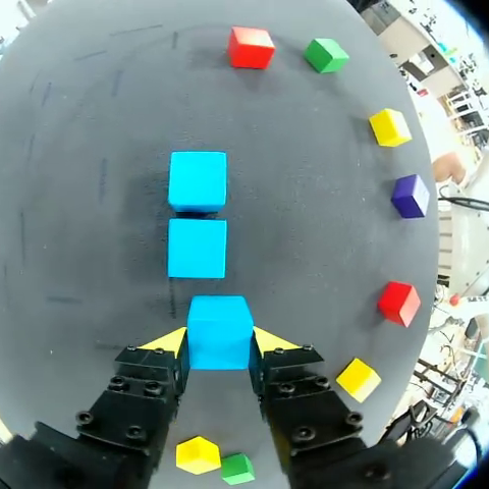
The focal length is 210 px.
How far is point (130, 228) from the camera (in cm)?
13.4
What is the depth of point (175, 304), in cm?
13.9
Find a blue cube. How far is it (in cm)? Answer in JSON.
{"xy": [219, 332], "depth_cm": 9.5}
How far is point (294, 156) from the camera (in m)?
0.143
